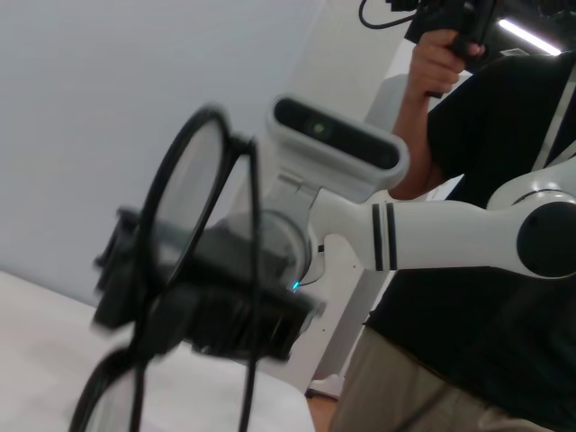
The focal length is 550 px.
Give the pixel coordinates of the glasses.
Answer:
(184, 261)

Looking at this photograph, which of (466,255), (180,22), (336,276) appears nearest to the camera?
(466,255)

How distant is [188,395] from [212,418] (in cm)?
3.9

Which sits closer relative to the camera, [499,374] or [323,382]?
[499,374]

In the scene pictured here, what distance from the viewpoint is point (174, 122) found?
664 millimetres

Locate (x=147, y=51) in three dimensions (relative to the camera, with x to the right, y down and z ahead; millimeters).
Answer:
(-157, -194, 642)

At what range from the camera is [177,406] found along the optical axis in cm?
54.4

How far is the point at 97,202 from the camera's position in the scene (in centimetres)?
67.4

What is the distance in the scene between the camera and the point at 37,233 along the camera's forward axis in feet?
2.21

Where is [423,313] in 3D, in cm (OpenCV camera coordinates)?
(18.2, 12.3, 70.9)

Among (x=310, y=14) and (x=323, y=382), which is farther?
(x=323, y=382)

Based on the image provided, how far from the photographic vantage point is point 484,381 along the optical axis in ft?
2.14

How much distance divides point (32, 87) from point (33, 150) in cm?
7.2

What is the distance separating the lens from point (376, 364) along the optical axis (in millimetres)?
738

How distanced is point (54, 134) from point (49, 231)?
0.12 metres

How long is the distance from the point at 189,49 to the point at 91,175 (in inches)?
7.54

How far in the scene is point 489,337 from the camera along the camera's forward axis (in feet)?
2.13

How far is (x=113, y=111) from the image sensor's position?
0.65 metres
